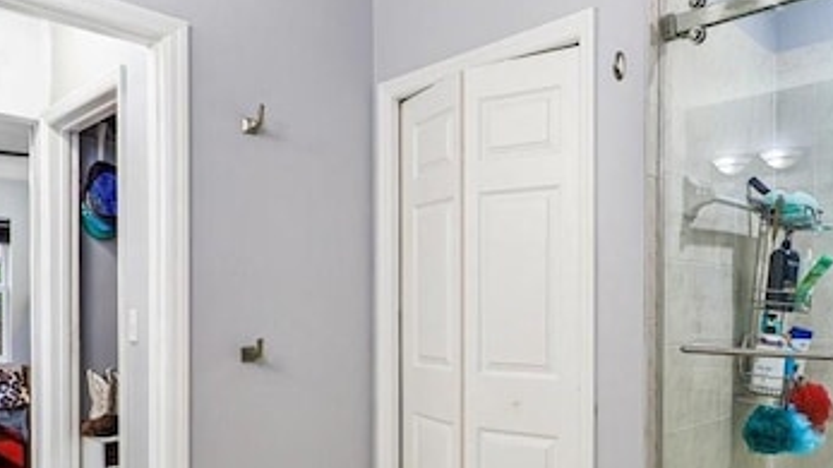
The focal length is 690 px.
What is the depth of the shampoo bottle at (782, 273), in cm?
225.2
